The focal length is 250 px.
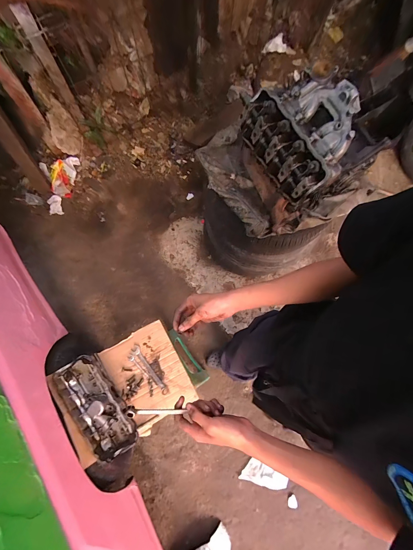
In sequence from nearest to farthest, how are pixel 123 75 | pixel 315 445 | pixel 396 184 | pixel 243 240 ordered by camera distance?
1. pixel 315 445
2. pixel 243 240
3. pixel 123 75
4. pixel 396 184

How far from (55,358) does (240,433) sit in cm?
76.4

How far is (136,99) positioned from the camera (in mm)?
1430

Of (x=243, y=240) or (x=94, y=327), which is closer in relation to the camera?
(x=243, y=240)

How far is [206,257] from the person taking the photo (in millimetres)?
1466

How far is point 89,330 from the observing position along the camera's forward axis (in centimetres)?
130.0

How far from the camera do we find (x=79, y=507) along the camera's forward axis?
0.56m

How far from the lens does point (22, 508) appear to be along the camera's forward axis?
1.432 ft

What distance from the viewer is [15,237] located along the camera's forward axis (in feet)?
4.74

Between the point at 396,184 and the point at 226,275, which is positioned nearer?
the point at 226,275

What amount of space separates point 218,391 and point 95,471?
0.65 meters

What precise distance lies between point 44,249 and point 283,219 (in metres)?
1.34

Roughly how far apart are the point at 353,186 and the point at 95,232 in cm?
127.8

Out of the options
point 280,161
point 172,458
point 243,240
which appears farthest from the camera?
point 172,458

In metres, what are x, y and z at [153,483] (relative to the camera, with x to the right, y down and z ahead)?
(-0.256, 1.005, 1.118)

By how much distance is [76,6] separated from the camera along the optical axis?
981 millimetres

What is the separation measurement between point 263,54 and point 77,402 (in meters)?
1.99

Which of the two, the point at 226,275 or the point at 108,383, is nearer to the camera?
the point at 108,383

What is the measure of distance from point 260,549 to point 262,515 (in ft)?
0.44

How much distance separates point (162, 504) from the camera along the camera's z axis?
3.591 feet

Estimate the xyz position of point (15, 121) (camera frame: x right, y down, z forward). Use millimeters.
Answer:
(-1001, -796, 1318)

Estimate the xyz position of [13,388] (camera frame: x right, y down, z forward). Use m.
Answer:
(-0.473, 0.280, 0.573)

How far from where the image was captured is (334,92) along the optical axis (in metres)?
0.71
